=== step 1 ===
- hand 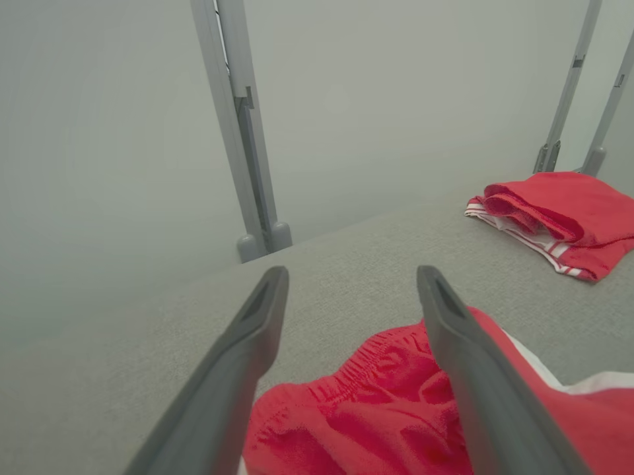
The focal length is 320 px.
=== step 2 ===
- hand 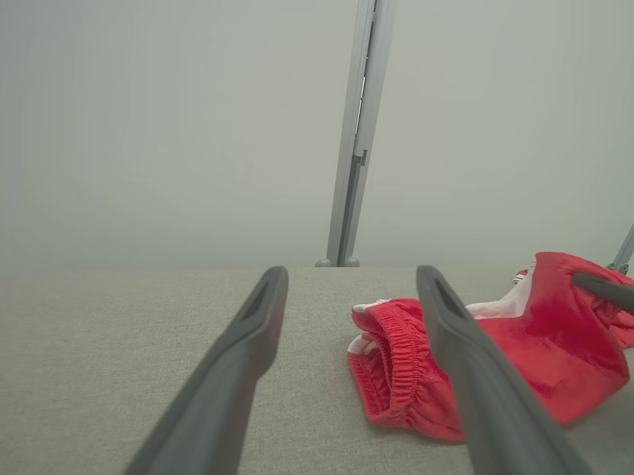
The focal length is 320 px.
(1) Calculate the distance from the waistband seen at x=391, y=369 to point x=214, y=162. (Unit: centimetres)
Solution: 56.2
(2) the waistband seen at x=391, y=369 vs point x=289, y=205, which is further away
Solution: point x=289, y=205
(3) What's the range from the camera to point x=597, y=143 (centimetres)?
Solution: 80.7
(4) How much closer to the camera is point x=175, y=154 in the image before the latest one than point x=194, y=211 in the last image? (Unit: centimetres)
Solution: 14.2
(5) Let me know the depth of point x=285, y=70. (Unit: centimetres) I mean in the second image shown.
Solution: 62.2
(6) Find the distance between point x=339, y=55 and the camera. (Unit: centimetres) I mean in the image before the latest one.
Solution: 59.6
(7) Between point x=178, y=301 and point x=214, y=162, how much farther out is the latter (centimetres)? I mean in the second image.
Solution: 29.9
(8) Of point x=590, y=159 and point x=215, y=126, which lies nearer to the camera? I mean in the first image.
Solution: point x=215, y=126
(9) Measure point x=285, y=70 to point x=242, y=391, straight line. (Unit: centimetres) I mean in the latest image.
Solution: 65.2
